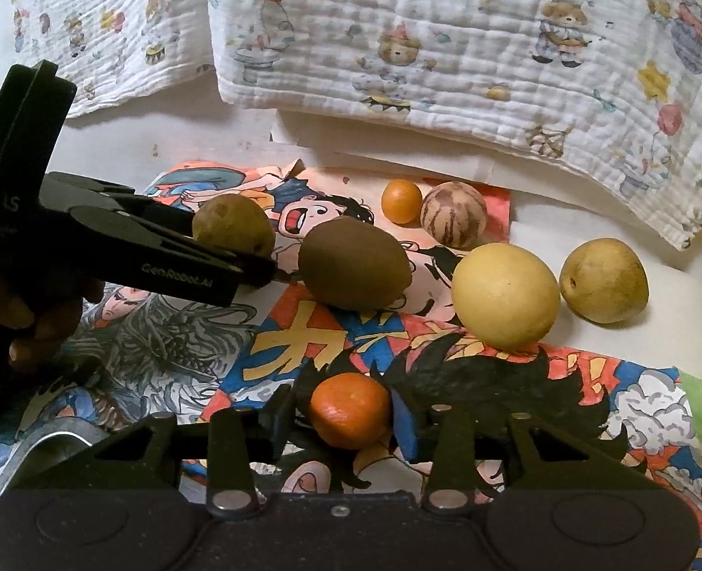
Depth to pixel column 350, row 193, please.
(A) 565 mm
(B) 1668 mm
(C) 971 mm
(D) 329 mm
(D) 329 mm
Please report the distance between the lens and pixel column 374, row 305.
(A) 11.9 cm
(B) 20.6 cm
(B) 20.6 cm
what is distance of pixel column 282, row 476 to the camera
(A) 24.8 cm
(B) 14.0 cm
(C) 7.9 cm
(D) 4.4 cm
(B) 14.0 cm
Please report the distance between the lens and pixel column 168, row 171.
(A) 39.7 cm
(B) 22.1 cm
(A) 39.7 cm
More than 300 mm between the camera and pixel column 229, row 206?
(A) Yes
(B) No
(B) No
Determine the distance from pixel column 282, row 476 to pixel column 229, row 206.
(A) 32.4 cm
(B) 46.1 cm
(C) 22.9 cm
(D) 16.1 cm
(D) 16.1 cm
